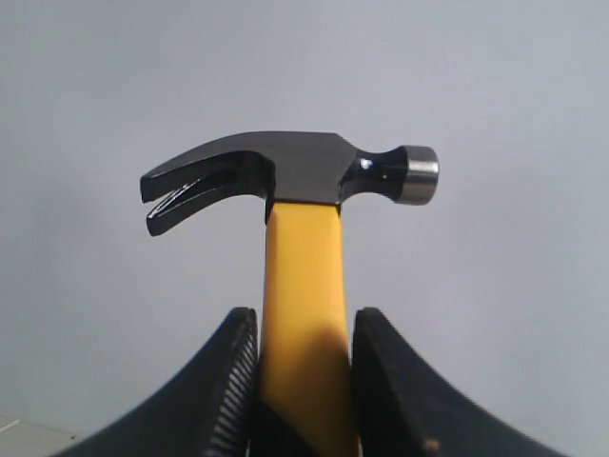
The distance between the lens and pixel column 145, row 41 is 460 mm.
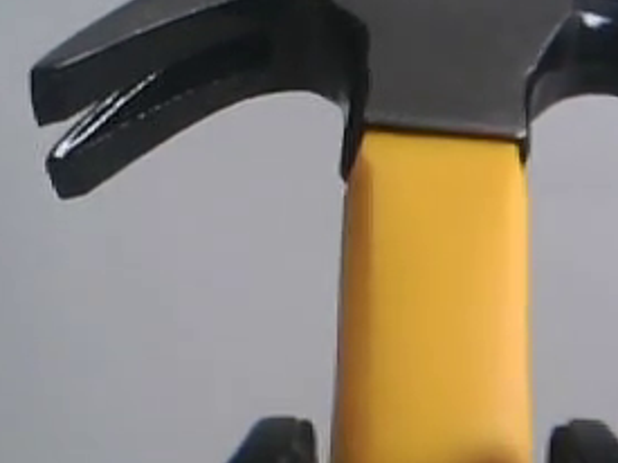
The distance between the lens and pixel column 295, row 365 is 502 mm.
